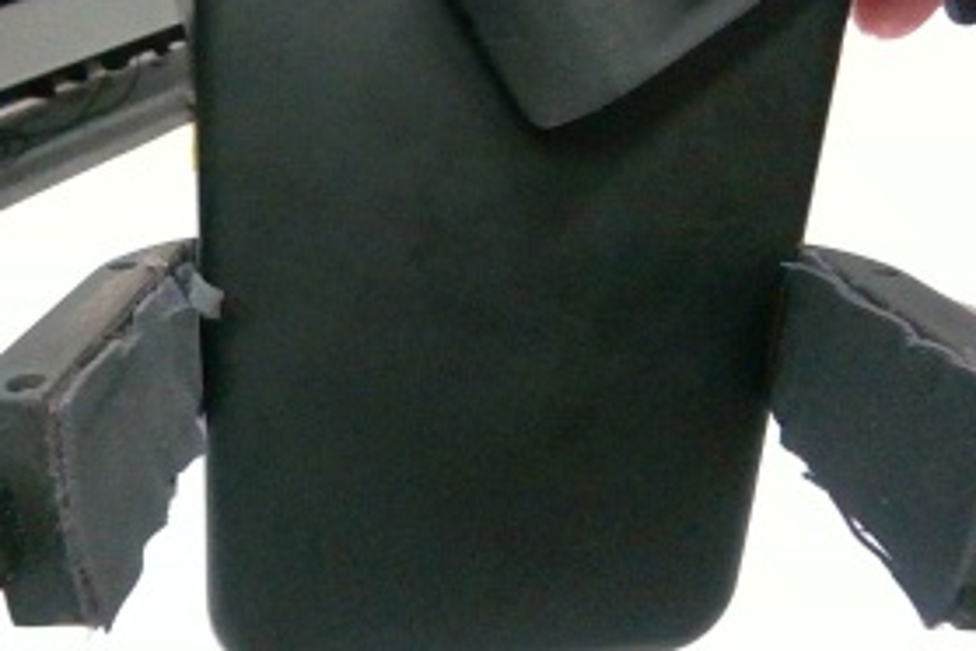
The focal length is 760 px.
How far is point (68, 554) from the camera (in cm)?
6.0
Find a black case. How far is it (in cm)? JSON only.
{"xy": [488, 341], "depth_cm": 8.4}
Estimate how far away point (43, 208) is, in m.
0.460
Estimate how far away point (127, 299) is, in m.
0.076
